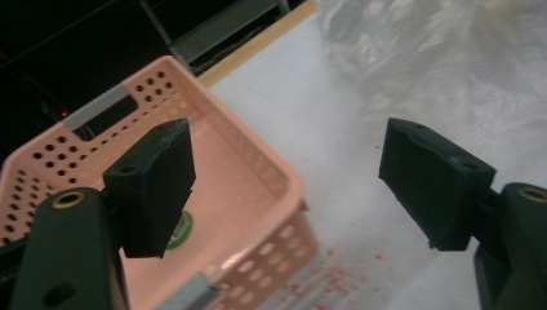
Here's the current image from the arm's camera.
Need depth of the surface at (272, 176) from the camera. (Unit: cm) Depth: 18.7 cm.
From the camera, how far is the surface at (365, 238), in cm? About 19.7 cm from the camera.
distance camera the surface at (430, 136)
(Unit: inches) The depth is 3.6 in.
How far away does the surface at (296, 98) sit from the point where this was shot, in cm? Estimated at 33.0 cm.
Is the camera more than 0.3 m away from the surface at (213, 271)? no
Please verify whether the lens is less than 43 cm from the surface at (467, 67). yes
